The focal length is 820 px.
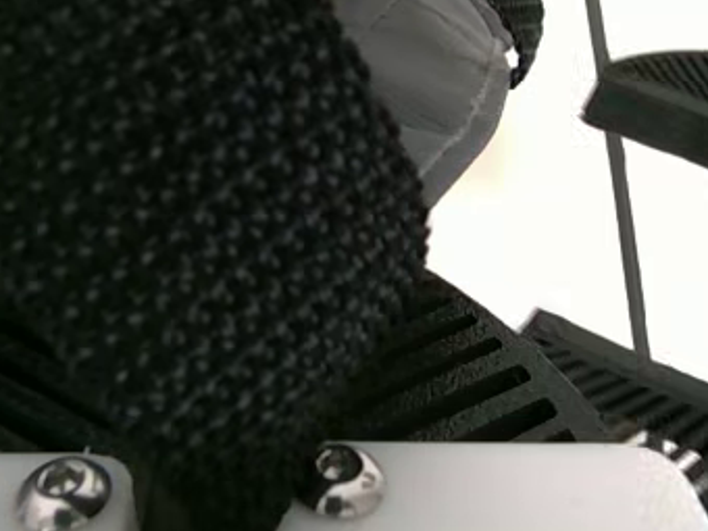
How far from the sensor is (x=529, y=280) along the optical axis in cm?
46.3

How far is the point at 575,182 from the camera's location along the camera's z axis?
500mm

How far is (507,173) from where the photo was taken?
46.0 centimetres

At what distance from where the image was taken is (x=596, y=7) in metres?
0.537

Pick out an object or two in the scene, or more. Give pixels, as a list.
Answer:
- black handle (159, 98)

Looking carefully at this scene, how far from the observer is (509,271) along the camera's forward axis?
45.2 cm

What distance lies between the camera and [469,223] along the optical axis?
435 millimetres
